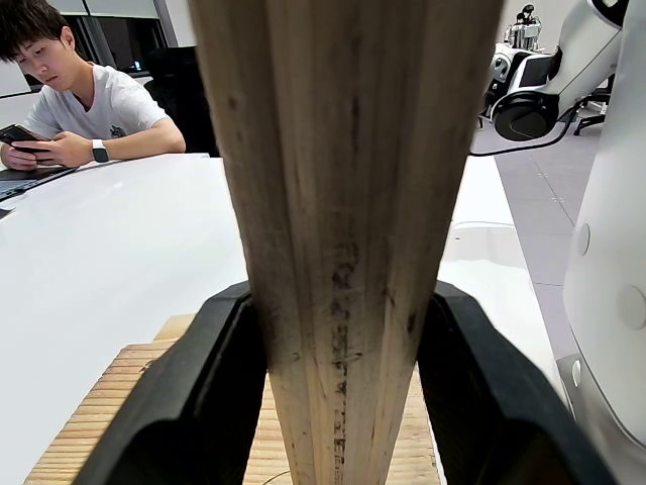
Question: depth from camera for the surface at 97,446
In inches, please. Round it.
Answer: 2 in

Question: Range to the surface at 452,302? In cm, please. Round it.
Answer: 7 cm

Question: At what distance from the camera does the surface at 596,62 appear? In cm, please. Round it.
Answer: 25 cm

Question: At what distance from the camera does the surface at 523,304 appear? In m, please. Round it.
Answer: 0.29 m

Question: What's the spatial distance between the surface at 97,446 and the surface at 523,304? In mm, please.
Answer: 322 mm

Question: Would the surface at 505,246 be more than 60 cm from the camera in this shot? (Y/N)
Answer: N

